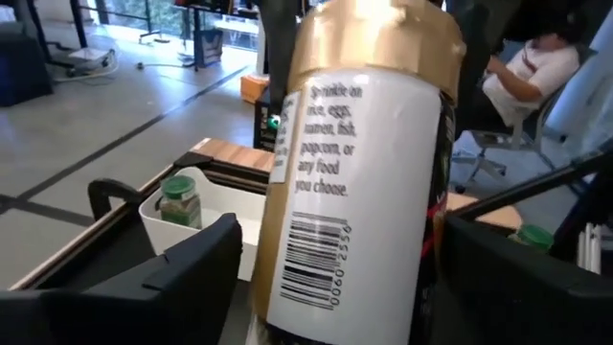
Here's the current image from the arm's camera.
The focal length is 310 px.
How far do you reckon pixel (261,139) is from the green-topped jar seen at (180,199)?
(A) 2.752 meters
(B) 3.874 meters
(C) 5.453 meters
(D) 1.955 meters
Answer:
D
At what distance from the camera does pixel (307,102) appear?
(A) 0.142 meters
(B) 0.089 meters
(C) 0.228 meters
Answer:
B
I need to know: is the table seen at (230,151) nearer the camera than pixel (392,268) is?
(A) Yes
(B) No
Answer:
B
